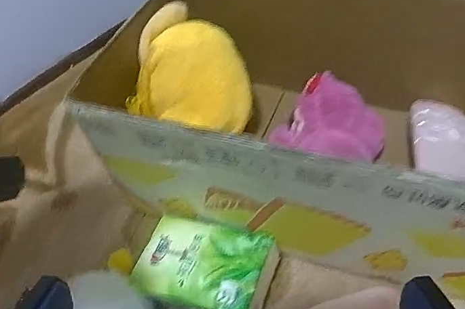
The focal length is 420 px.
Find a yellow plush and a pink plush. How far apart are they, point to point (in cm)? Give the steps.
Yellow plush: pixel (191, 76), depth ~ 26.1 cm
Pink plush: pixel (333, 120), depth ~ 26.0 cm
Difference across the image ~ 9.4 cm
Depth difference = 26.1 - 26.0 = 0.1 cm
Total distance = sqrt(difference across the image**2 + depth difference**2) = sqrt(9.4**2 + 0.1**2) = 9.4 cm
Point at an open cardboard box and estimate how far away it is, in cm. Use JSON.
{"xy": [347, 215], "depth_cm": 18.7}
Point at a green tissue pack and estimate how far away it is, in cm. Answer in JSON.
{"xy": [211, 266], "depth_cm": 22.3}
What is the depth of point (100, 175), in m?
0.33
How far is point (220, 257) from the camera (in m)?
0.23
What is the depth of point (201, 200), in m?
0.23
